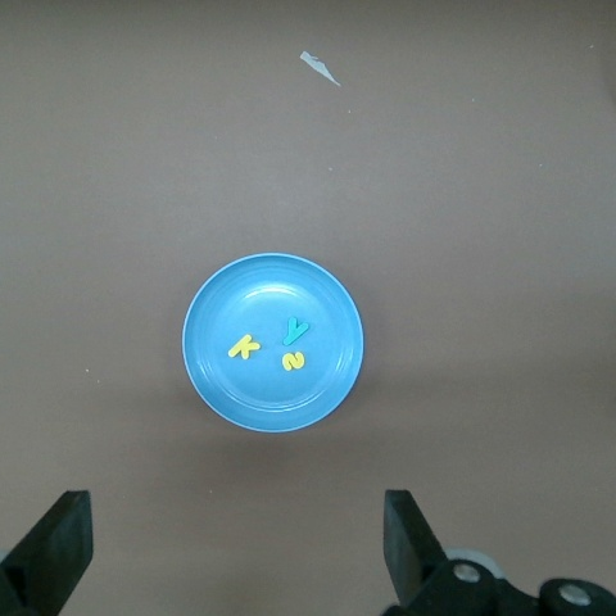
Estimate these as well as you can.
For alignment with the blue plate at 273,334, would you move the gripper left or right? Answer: right
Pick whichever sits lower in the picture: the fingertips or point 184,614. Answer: point 184,614
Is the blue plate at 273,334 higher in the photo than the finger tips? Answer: yes
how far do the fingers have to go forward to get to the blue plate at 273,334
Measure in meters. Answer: 0.397
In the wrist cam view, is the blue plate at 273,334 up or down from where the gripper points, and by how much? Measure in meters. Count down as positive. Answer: -0.004
